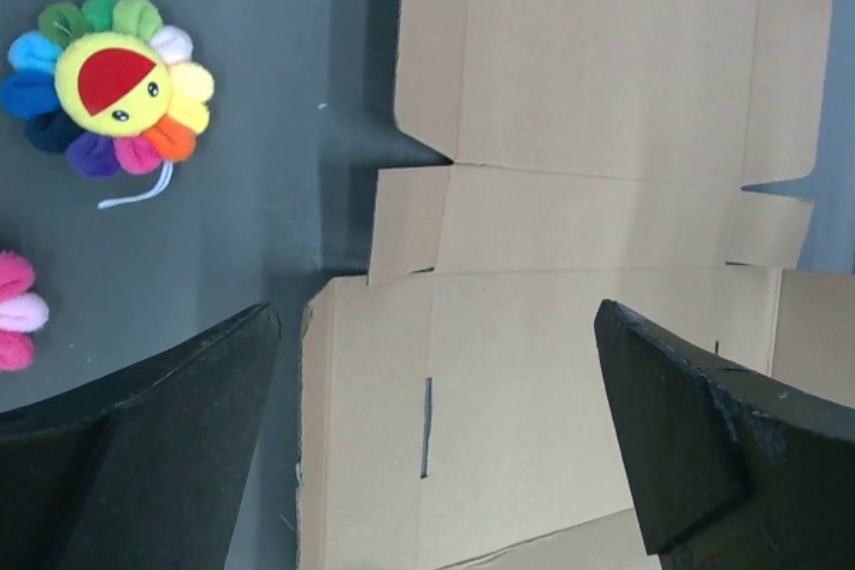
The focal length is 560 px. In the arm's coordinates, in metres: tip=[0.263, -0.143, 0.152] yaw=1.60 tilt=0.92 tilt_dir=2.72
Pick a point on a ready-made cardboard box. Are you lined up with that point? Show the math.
Ready-made cardboard box: at (611, 61)
Spot straight below the gripper: (296, 265)
Error right in the picture ~ 0.203 m
Error up in the picture ~ 0.119 m
Picture right, in the arm's axes = (cos(yaw), sin(yaw)) = (cos(1.60), sin(1.60)) = (-0.029, 1.000)
Picture up, in the arm's axes = (-sin(yaw), cos(yaw)) = (-1.000, -0.029)
Move = error right * picture right + error up * picture up = 0.203 * (-0.029, 1.000) + 0.119 * (-1.000, -0.029) = (-0.125, 0.200) m
Goal = tip + move = (0.263, -0.143) + (-0.125, 0.200) = (0.138, 0.057) m
Distance to move = sqrt((-0.125)**2 + 0.200**2) = 0.236 m
Lined up (within 0.02 m)? 0.236 >= 0.02, so no
